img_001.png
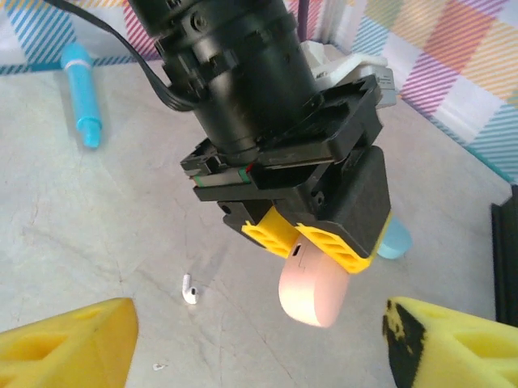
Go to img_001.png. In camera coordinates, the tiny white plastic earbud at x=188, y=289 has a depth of 29.6cm.
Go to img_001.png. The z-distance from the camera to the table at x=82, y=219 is 34.6cm.
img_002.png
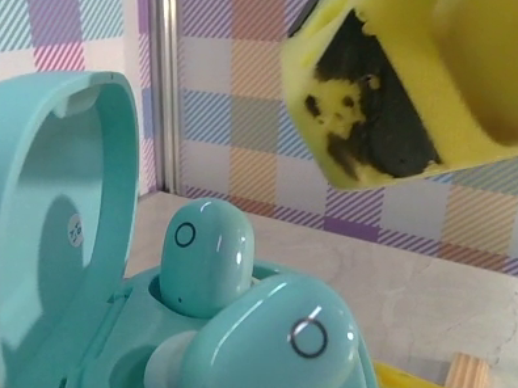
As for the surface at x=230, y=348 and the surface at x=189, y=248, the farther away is the surface at x=189, y=248.
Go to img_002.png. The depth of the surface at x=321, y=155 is 6.7cm.
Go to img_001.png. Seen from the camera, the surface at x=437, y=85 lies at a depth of 57.8cm.
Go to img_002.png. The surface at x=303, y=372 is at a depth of 6.7cm.
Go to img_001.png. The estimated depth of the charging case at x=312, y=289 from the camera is 15.4cm.
